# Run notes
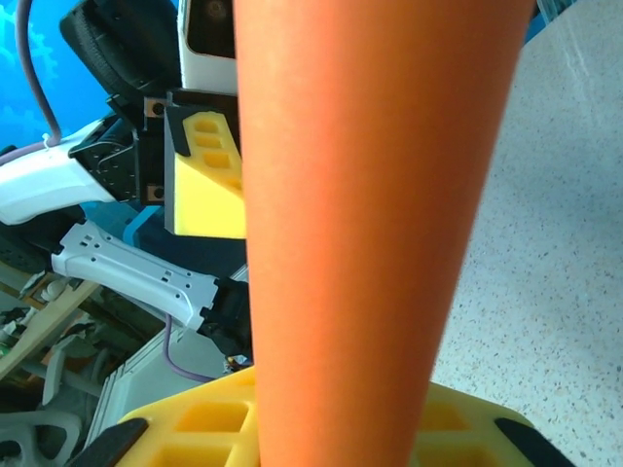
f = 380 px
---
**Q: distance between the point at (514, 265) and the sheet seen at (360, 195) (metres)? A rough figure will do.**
0.45 m

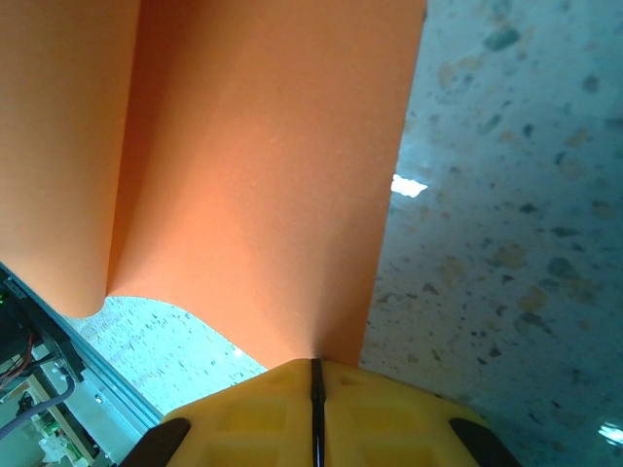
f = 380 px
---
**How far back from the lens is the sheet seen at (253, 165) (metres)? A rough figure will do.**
0.07 m

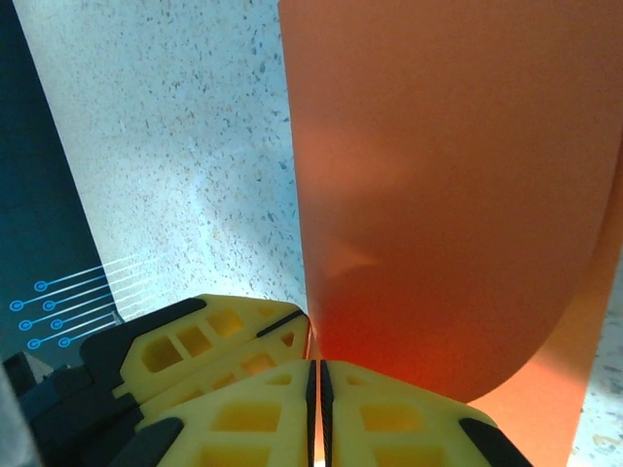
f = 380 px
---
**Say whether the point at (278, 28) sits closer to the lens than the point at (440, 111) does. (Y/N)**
N

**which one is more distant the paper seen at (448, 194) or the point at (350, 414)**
The paper seen at (448, 194)

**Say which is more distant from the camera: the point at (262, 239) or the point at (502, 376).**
The point at (262, 239)

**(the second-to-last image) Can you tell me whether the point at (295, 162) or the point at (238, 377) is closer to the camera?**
The point at (295, 162)

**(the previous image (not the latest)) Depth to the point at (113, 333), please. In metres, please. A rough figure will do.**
0.22 m

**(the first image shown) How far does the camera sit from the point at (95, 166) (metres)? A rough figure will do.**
0.30 m

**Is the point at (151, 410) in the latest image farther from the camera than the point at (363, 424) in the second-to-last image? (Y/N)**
Y

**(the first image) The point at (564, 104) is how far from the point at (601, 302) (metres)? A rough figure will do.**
0.33 m

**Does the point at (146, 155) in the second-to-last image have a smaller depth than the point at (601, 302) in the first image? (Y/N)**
Y

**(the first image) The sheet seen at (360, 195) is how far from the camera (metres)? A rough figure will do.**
0.04 m

